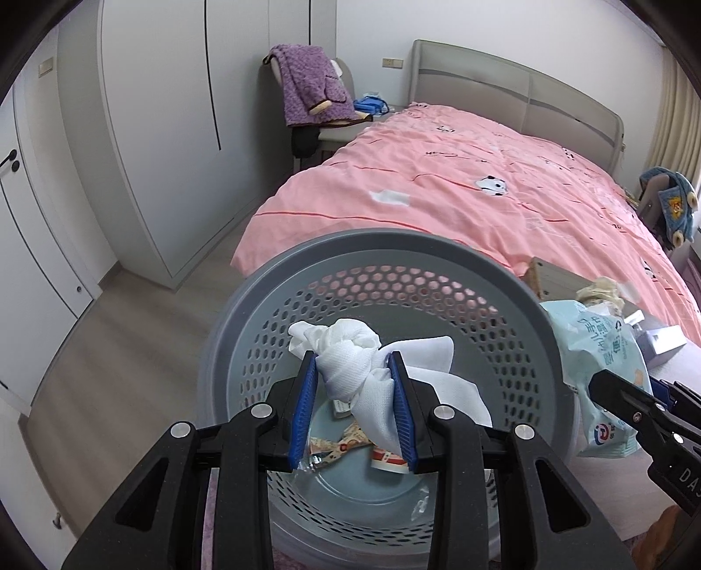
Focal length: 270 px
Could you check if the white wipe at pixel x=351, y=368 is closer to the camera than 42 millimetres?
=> No
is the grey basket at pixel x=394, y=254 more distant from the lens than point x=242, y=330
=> Yes
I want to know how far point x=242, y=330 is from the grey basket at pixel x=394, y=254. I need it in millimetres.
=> 150 millimetres
